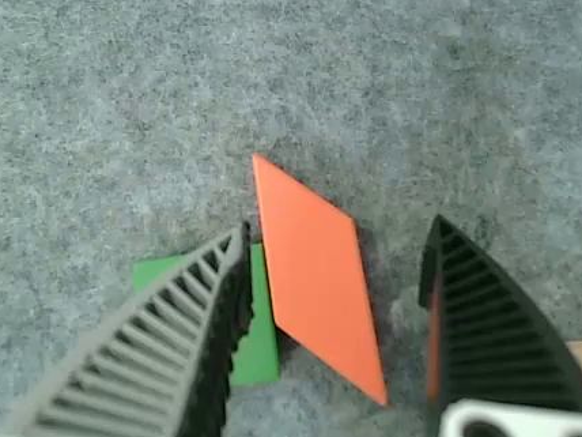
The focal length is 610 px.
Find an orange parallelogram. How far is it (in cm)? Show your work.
Location: (316, 275)
Edge pixels: (269, 288), (363, 271)
Apparent size = √((363 - 269)² + (288 - 271)²) = 96 px
Actual size ≈ 2.5 cm
Depth = focal length · actual size / apparent size = 610 · 2.5 / 96 = 15.9 cm
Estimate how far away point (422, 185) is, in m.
0.181
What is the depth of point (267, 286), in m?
0.163
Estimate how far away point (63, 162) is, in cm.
18.1
